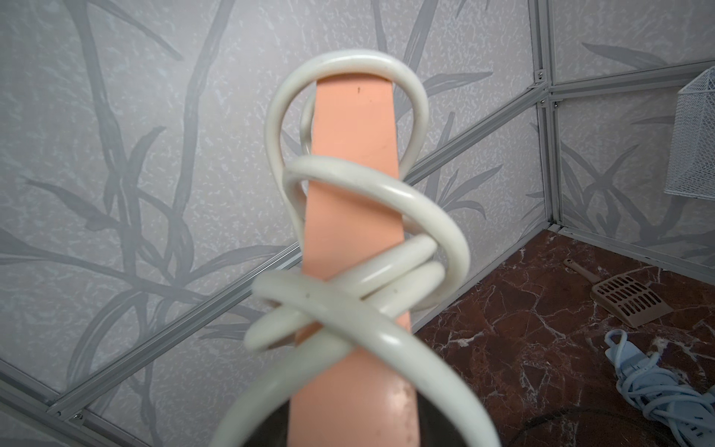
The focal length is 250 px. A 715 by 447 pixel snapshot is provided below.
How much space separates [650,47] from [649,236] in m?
0.422

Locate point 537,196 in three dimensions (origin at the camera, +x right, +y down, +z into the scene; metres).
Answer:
(0.576, -0.077, 0.794)

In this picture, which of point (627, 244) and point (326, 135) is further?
point (627, 244)

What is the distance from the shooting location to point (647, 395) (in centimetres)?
38.8

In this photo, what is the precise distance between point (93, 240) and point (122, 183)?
0.325 feet

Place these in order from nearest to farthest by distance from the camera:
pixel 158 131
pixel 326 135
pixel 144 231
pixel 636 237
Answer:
pixel 326 135, pixel 158 131, pixel 144 231, pixel 636 237

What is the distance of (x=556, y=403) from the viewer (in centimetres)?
46.0

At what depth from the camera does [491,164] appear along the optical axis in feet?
2.253

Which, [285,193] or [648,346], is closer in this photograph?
[285,193]

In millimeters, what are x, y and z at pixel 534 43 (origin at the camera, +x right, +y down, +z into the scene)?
(443, -414, 619)

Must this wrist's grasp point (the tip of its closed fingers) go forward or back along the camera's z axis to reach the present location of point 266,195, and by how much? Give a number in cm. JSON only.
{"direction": "forward", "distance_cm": 39.0}

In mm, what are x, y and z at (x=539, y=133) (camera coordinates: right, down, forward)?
(525, -238, 717)

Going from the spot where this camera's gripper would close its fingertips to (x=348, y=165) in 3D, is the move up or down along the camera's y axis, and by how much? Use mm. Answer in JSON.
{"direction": "up", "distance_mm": 65}

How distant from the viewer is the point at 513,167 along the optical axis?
72.1 cm

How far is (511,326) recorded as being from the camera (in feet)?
1.962

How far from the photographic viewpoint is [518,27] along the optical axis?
60.0 cm

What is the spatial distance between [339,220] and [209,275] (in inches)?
19.87

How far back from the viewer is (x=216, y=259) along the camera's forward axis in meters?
0.481

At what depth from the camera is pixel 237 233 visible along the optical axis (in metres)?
0.484

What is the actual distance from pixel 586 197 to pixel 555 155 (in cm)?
14.3

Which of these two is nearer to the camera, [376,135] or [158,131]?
[376,135]

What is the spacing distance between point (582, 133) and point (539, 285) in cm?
38.4

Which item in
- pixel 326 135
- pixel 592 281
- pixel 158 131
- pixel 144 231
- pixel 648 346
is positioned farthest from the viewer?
pixel 592 281

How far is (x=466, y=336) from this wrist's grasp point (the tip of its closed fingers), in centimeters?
63.5

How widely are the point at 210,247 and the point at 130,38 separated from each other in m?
0.314

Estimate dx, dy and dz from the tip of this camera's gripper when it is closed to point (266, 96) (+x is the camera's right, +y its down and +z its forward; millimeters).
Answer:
(-157, -258, 345)

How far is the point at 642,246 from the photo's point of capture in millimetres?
660
